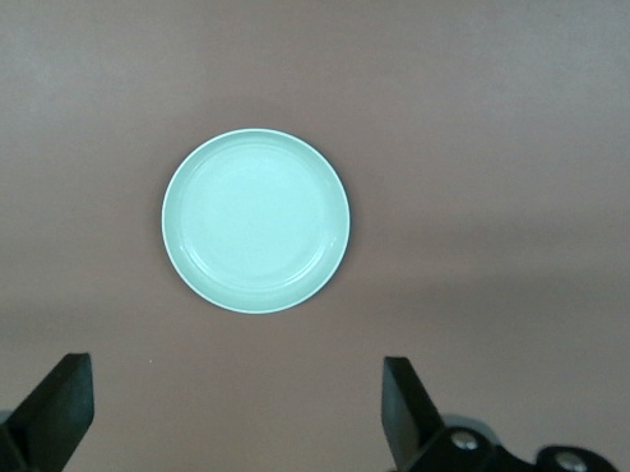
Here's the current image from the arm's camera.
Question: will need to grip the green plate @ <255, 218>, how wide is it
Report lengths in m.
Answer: 0.198 m

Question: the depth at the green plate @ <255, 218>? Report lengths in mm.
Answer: 541 mm

